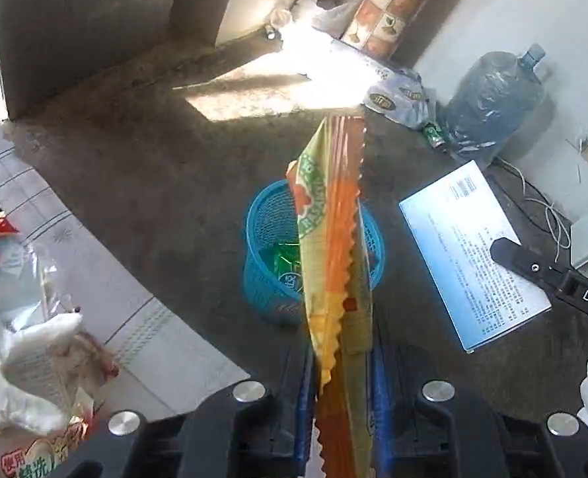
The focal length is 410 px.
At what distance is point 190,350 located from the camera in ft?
0.894

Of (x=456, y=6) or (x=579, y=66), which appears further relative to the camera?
(x=456, y=6)

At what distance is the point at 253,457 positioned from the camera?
68mm

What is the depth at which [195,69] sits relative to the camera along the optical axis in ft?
3.711

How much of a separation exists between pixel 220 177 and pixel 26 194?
69.4 cm

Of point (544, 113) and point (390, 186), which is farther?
point (544, 113)

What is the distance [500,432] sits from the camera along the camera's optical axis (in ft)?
0.206

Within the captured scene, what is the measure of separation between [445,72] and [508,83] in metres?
0.371

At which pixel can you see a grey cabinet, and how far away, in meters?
(79, 0), 0.735 meters

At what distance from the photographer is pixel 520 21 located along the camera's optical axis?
3.667 feet

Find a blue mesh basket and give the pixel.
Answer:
(264, 252)

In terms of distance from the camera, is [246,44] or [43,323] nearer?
[43,323]

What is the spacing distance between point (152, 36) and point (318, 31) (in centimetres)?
57.1

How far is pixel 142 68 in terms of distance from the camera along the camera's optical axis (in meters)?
1.060

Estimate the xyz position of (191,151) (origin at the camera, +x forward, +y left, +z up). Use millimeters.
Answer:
(975, 259, 214)

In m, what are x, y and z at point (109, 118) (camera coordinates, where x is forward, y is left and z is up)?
(0.938, 0.483, 0.298)

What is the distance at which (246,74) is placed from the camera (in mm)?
1194

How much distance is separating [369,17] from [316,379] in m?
1.402

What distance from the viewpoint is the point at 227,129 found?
41.43 inches
